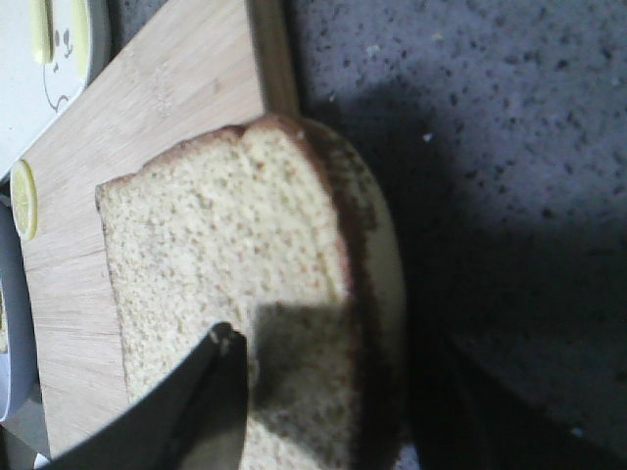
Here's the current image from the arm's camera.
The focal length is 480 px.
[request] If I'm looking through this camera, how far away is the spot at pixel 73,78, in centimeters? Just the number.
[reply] 30.3
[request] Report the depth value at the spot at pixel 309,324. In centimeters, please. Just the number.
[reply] 10.4
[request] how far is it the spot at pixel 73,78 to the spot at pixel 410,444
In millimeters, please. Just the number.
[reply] 304
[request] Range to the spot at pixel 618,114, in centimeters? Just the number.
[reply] 9.9
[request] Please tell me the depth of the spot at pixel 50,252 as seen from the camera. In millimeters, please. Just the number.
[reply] 326
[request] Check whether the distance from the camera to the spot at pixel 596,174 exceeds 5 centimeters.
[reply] yes
